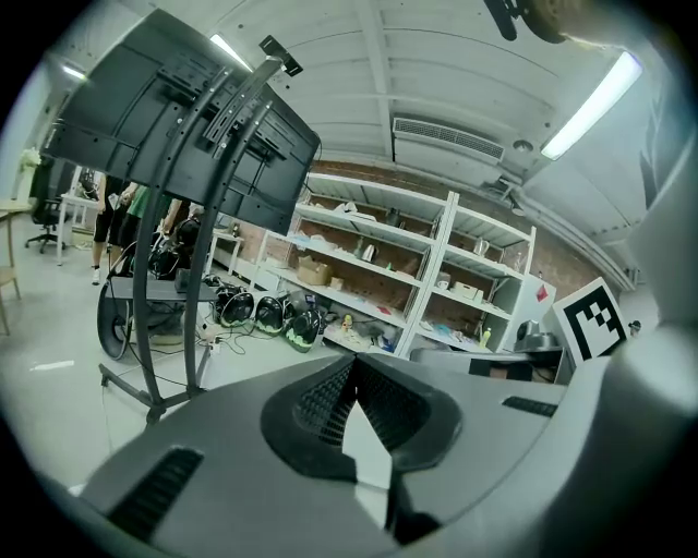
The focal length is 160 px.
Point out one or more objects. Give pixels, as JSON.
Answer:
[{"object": "dark flat screen", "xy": [180, 109]}]

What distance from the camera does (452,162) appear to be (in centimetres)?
166.6

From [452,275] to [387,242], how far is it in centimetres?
98.1

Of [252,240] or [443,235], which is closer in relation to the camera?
[443,235]

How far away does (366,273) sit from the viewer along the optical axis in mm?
2306

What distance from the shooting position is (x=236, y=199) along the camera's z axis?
58.7cm

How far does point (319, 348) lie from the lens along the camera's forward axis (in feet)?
5.522

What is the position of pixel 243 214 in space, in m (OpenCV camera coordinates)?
(-0.496, -0.267, 0.626)

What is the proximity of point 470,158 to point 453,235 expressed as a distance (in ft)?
3.296

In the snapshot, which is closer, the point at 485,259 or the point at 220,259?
the point at 485,259

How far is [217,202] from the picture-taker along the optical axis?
0.461m

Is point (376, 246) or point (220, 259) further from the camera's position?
point (220, 259)

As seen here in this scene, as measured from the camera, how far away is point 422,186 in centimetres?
214.5

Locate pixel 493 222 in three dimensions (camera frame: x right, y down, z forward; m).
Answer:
(1.405, -0.524, 1.352)

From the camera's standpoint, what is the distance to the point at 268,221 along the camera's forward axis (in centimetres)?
75.1

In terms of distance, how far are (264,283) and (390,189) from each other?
97.63 inches

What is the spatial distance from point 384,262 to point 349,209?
0.859 m

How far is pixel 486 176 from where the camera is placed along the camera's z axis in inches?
61.37
